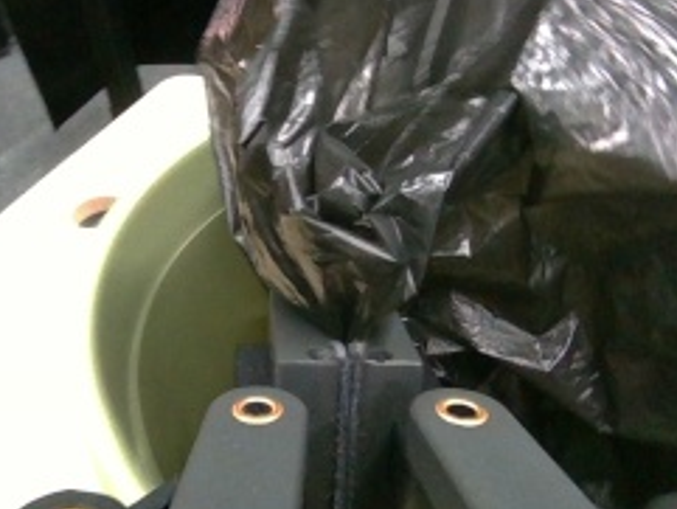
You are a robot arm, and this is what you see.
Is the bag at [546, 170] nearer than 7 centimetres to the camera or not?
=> Nope
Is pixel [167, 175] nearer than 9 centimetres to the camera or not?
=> Nope
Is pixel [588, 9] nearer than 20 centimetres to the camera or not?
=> Yep
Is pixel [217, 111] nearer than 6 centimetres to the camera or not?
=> Nope
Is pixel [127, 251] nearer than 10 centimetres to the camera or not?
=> Nope
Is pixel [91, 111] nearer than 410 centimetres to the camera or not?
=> Yep
